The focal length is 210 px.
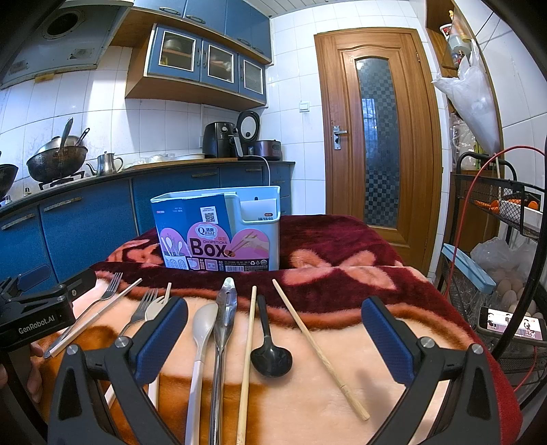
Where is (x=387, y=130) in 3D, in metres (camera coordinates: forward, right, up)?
(1.137, 0.770, 0.729)

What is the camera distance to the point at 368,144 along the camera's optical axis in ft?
4.08

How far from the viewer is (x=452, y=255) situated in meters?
0.37

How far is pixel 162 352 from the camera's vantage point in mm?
71

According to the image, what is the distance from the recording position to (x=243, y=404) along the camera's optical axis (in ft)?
0.32

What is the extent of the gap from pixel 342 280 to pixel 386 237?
1.34 m

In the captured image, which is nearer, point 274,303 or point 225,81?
point 274,303

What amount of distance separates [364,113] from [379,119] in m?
0.11

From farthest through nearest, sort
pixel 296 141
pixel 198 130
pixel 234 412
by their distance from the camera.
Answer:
1. pixel 296 141
2. pixel 198 130
3. pixel 234 412

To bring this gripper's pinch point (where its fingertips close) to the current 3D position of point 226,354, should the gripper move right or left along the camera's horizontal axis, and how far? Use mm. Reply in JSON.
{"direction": "left", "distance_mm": 39}

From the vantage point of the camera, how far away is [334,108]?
1.26 meters

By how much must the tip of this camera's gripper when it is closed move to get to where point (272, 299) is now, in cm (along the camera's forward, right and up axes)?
(9.1, -0.3, -3.0)

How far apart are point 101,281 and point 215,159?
2.791ft

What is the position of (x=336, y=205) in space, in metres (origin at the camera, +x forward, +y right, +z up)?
(1.494, 0.462, 0.237)

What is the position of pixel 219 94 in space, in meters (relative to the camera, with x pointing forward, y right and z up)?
(1.188, -0.384, 1.000)

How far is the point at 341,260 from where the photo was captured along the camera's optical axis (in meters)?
0.33

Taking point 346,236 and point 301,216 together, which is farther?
point 301,216

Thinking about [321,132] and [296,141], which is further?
[296,141]

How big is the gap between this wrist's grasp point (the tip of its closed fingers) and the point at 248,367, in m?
0.06

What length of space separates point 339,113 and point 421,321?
1506 mm

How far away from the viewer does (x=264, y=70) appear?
1.41 meters

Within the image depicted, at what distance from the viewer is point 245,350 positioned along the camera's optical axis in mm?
150

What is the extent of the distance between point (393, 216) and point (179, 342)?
1494 mm

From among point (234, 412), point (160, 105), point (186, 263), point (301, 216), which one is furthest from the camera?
point (160, 105)

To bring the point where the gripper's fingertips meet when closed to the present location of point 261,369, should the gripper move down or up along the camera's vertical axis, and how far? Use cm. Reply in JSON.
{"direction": "down", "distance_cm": 5.0}

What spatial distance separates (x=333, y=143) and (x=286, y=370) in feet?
4.98

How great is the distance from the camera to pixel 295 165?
1.59m
